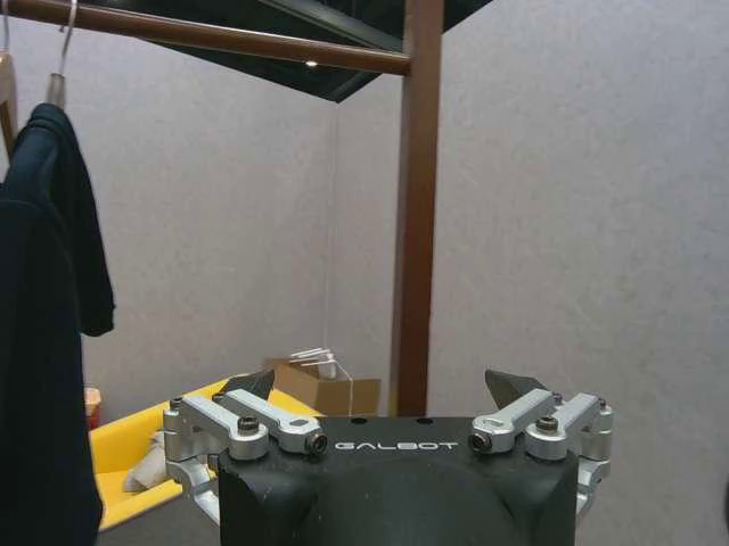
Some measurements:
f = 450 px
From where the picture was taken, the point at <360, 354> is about 2.04 meters away.
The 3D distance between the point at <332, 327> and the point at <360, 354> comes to 0.28 meters.
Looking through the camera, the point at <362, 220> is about 2.13 meters away.
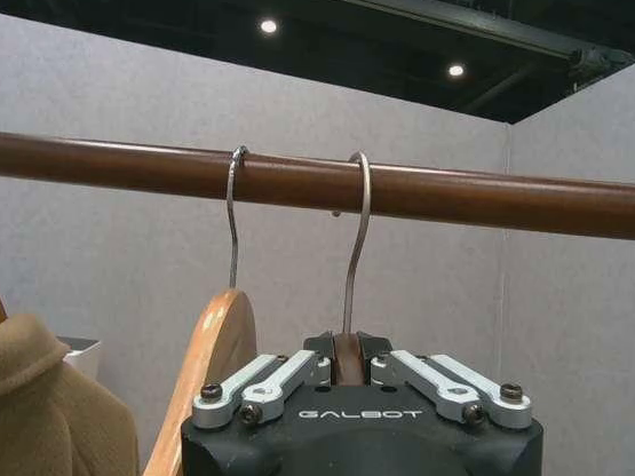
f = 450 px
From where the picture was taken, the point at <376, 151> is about 1.89 meters away.
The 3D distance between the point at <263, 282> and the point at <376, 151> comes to 0.72 meters.
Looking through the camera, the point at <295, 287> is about 1.81 meters away.
